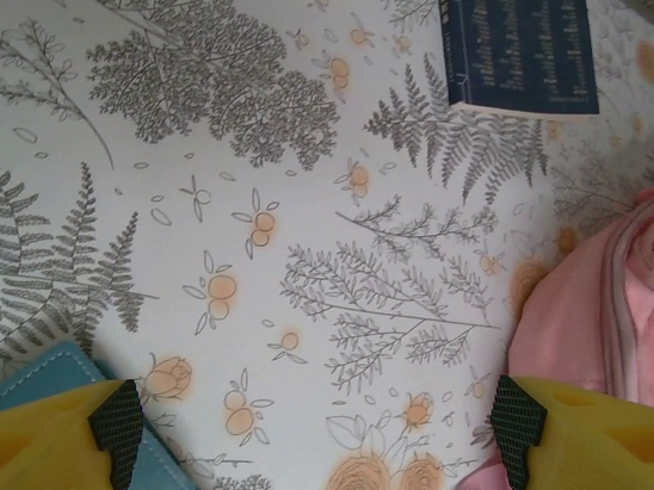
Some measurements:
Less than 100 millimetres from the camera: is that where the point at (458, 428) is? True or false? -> false
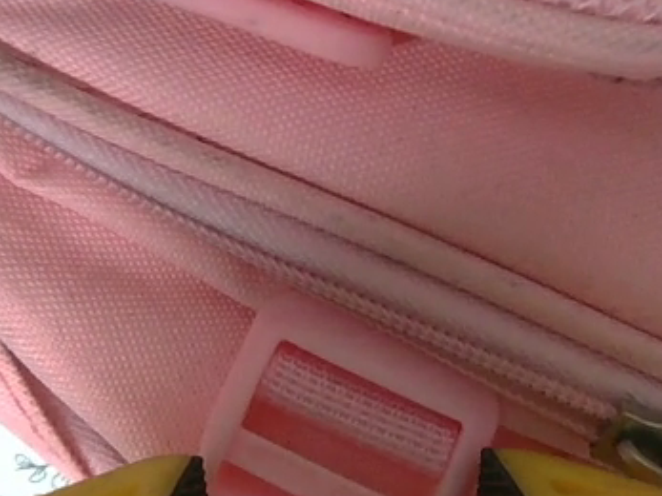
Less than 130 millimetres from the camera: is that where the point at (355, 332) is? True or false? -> true
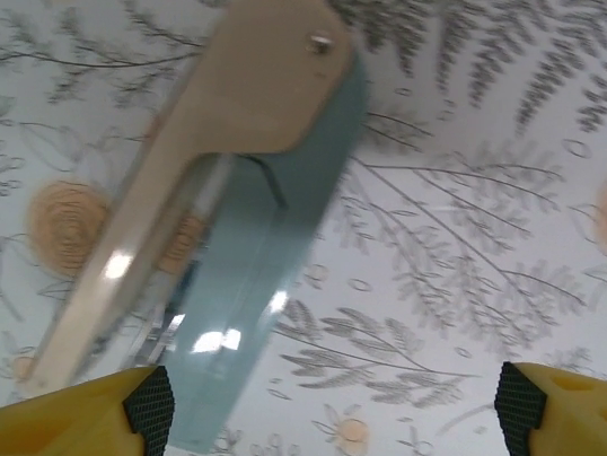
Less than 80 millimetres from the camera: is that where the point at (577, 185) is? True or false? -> false
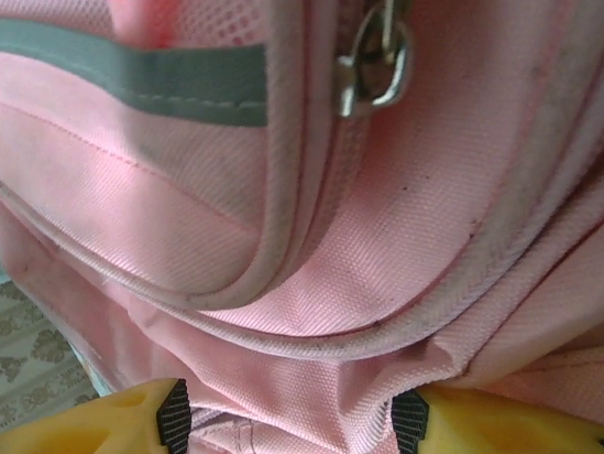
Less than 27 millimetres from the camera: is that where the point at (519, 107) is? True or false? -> false
